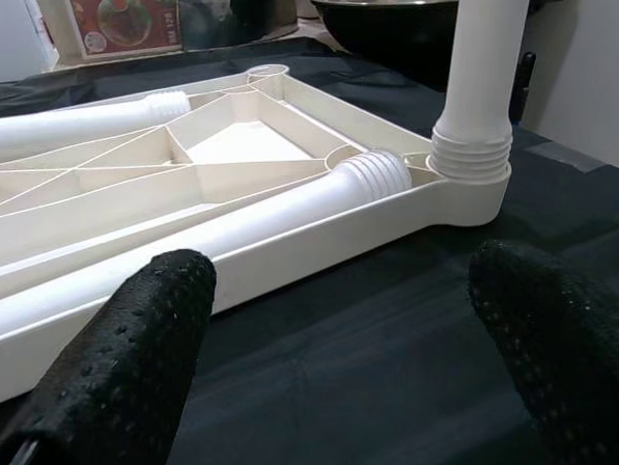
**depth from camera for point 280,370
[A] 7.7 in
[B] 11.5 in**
[A] 7.7 in

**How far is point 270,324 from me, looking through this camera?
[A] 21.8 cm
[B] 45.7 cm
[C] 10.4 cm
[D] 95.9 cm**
[A] 21.8 cm

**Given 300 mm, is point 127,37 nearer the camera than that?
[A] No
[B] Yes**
[A] No

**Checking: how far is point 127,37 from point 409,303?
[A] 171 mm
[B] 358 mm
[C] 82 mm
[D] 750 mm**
[D] 750 mm

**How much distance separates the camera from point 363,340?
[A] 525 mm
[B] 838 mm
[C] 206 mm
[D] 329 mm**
[C] 206 mm

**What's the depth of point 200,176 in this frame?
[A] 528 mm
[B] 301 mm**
[B] 301 mm

